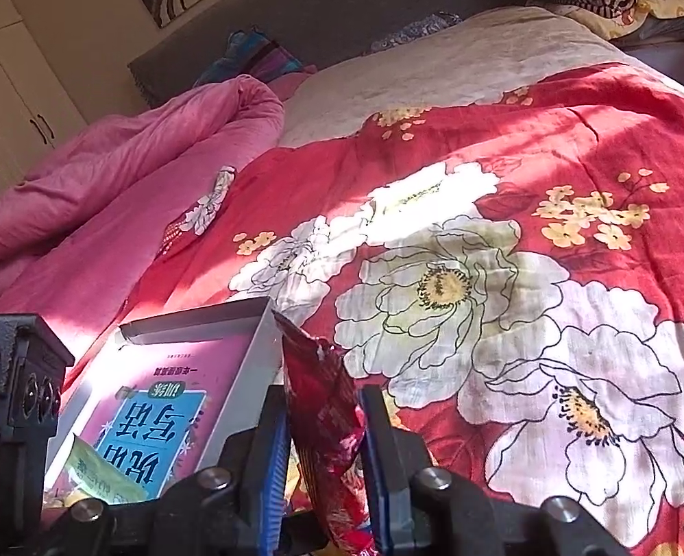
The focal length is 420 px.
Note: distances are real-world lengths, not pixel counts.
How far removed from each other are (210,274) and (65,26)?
2.940m

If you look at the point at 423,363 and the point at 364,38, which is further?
the point at 364,38

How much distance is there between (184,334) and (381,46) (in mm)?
1598

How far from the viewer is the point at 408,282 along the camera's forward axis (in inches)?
12.37

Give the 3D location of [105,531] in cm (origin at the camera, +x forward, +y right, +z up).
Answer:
(6.0, -4.5, -4.8)

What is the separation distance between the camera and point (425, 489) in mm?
74

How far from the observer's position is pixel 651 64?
96.5 centimetres

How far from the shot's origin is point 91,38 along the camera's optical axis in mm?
2112

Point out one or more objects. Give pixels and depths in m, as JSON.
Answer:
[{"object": "red Alpenliebe pack", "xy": [323, 419], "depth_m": 0.106}, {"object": "green packet", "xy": [99, 474], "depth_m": 0.252}, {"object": "rolled pink quilt", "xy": [112, 179], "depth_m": 0.768}, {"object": "pink book", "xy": [173, 413], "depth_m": 0.318}, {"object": "tray", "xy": [256, 350], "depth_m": 0.300}]

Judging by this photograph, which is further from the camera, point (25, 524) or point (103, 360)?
point (103, 360)

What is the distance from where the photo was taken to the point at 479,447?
0.599 feet

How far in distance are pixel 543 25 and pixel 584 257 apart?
3.001 feet

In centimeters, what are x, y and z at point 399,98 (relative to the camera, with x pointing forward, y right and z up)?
(79.9, 12.0, 36.6)

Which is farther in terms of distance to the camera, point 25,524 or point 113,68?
point 113,68

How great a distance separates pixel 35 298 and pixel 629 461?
0.722 m

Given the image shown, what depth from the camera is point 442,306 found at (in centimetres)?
28.1

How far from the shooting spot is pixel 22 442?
0.105 metres

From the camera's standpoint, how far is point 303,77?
179.5cm
